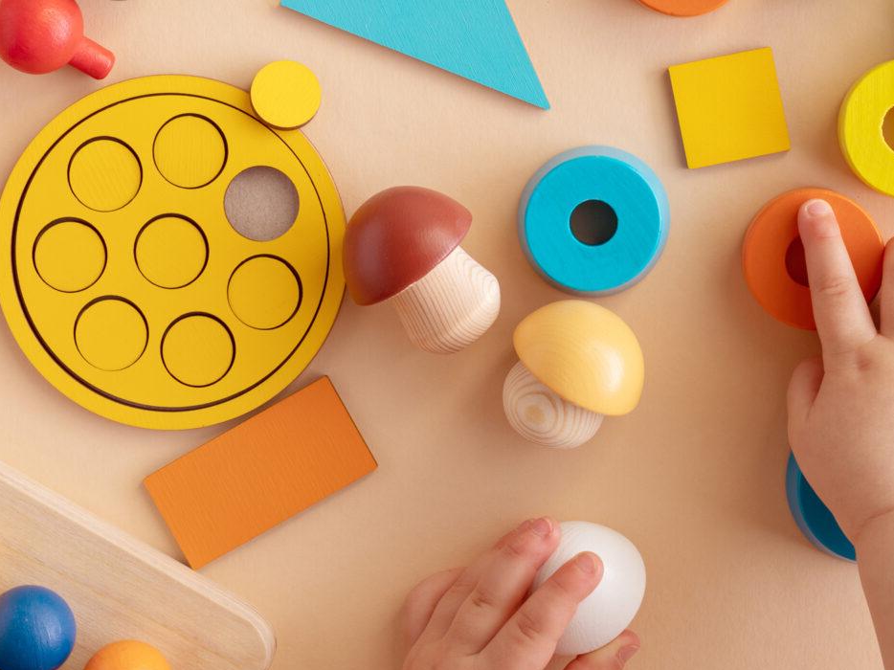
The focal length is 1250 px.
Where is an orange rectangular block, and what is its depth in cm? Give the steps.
Pixel: (259, 473)
Endpoints: (167, 524), (351, 421)
Apparent size = sqrt((351 - 167)**2 + (524 - 421)**2) = 211 px
Real size ~ 7.3 cm
Depth = focal length * real size / apparent size = 1250 * 7.3 / 211 = 43.2 cm
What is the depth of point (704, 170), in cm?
42.9
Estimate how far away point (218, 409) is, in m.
0.43
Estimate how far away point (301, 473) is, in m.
0.43
